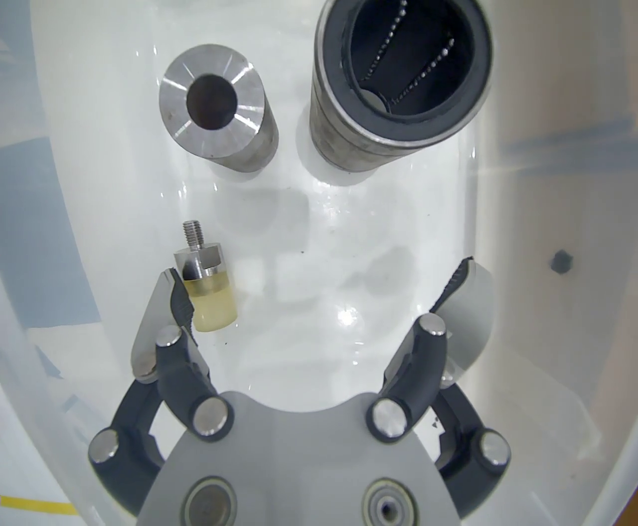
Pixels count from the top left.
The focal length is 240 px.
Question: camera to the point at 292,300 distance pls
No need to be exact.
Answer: 0.15 metres

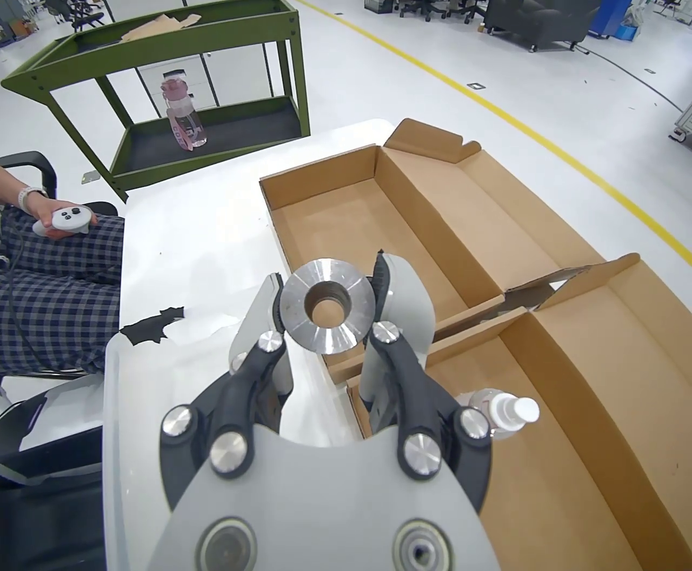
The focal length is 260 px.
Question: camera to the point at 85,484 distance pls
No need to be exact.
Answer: 0.49 metres

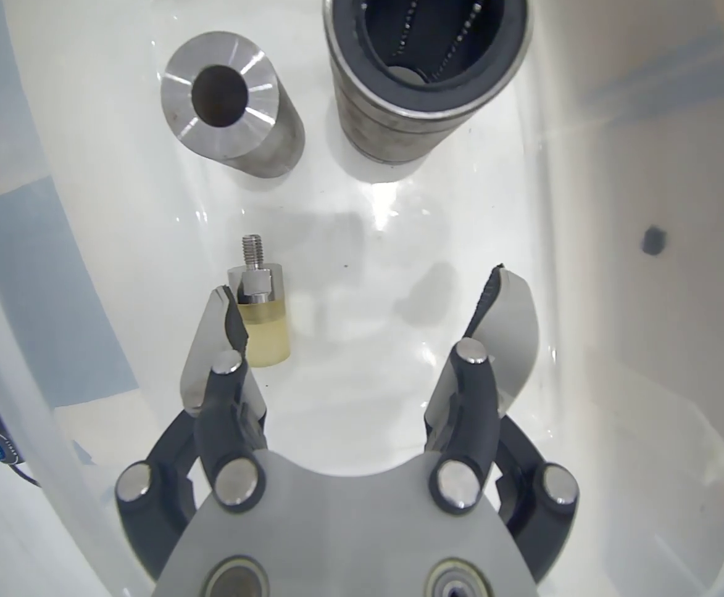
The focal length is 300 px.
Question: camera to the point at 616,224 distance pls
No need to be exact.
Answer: 0.11 metres

